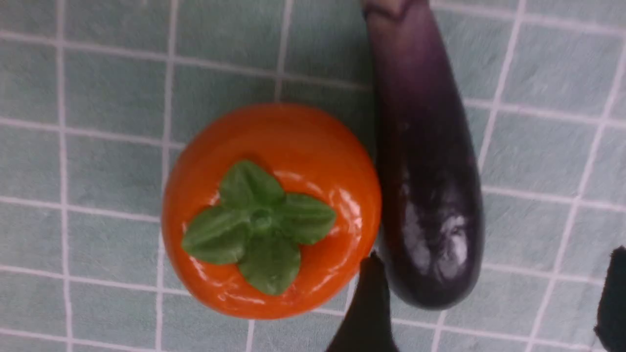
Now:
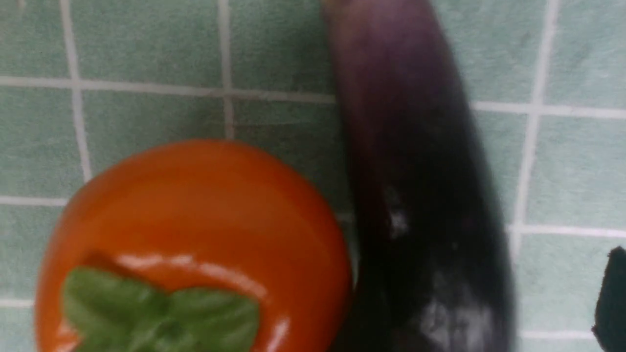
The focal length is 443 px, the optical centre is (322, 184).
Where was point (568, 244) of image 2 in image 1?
[510, 205]
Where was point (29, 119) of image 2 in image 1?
[133, 81]
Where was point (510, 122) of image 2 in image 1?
[477, 113]
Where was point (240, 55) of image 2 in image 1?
[292, 49]
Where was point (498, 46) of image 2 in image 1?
[472, 59]
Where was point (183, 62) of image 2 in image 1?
[251, 50]
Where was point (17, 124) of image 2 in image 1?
[124, 84]
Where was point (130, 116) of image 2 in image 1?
[208, 86]
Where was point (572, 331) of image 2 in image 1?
[509, 270]
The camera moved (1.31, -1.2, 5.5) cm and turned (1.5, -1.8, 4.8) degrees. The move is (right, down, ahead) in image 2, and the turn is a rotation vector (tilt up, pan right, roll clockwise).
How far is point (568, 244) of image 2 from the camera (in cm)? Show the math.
In image 1: (510, 205)
Lens distortion: small
Without the rotation = (510, 205) rotated by (-1.5, 1.8, -4.8) degrees = (528, 200)
Shift in y = 200 - 244 = -44 px
Pixels from centre = 200 - 184 = 16 px
Depth = (focal length · move down - pixels from centre · move ahead) / shift = (443 · (-1.2) - 16 · 5.5) / (-44) = (-531.6 - 88) / (-44) = -619.6 / (-44) = 14.1 cm
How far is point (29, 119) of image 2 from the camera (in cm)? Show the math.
In image 1: (133, 81)
Lens distortion: small
Without the rotation = (133, 81) rotated by (-1.5, 1.8, -4.8) degrees = (143, 110)
Shift in x = 143 - 29 = 114 px
Pixels from centre = 143 - 322 = -179 px
Depth = (focal length · move right - pixels from centre · move ahead) / shift = (443 · 1.31 - (-179) · 5.5) / 114 = (580.33 - (-984.5)) / 114 = 1564.83 / 114 = 13.7 cm
